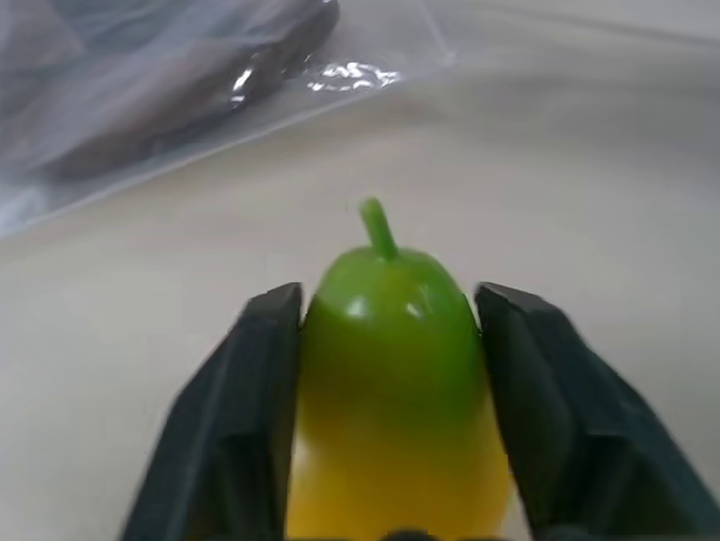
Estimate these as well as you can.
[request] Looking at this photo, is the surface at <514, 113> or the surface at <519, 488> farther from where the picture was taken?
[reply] the surface at <514, 113>
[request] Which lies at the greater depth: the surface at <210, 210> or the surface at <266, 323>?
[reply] the surface at <210, 210>
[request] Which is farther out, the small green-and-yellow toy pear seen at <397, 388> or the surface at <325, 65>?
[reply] the surface at <325, 65>
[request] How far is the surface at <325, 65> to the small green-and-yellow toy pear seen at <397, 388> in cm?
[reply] approximately 20.9 centimetres
